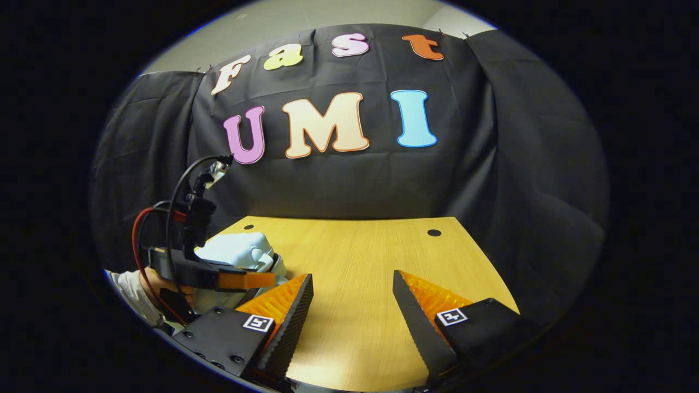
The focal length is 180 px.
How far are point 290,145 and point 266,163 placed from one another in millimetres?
162

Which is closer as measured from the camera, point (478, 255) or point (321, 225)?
point (478, 255)

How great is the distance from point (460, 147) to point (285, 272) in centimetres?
90.5

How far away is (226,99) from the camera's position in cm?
64.7

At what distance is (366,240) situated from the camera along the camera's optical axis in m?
0.638

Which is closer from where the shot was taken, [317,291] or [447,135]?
[317,291]

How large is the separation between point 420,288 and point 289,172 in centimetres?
77.9

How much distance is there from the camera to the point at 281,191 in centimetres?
81.0

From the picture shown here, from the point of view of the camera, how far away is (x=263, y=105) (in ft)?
2.179

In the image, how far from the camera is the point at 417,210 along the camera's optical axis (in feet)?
2.554

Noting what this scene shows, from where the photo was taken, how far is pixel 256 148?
72.8 cm

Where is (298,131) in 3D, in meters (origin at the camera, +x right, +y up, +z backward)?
(-0.232, 0.353, -0.707)

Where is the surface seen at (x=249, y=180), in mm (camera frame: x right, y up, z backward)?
(-524, 121, -796)

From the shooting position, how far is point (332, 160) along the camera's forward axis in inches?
29.30

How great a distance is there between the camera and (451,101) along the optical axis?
599 mm

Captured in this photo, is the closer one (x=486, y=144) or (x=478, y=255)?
(x=478, y=255)

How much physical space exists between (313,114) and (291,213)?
550 mm
